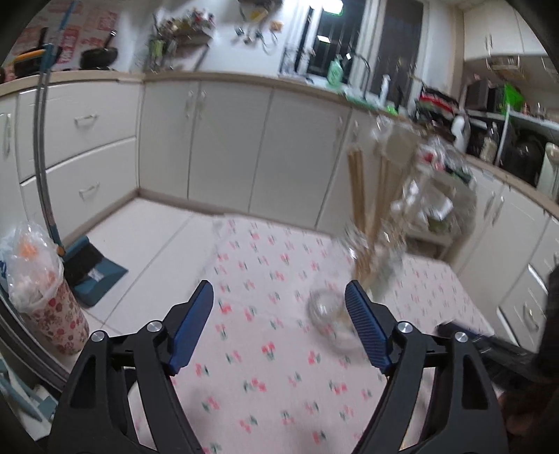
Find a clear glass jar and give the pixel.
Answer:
(330, 309)

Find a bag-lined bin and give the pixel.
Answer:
[42, 297]

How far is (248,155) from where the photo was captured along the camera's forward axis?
102.9 cm

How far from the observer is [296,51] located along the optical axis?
120.0cm

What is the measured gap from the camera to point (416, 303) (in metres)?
0.29

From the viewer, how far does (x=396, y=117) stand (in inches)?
32.71

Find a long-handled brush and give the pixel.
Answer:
[91, 265]

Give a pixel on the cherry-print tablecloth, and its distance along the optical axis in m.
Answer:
(266, 349), 0.188 m

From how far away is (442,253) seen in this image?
36.48 inches

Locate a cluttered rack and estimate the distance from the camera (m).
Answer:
[437, 196], 0.758 m

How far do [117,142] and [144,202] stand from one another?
1.432 feet

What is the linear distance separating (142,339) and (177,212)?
1.23 m

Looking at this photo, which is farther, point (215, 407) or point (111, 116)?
point (111, 116)

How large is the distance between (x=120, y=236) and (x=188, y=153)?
56.5 cm

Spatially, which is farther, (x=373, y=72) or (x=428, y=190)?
(x=373, y=72)

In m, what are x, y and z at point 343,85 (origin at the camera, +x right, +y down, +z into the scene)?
(0.494, -1.073, 1.319)

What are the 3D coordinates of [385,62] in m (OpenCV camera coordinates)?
(0.844, -1.291, 1.157)

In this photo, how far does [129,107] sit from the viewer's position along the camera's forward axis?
82.3 cm

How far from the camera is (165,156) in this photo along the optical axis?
106.2 cm

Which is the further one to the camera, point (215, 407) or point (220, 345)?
point (220, 345)

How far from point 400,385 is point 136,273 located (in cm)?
92.5

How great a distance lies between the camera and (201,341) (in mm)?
176
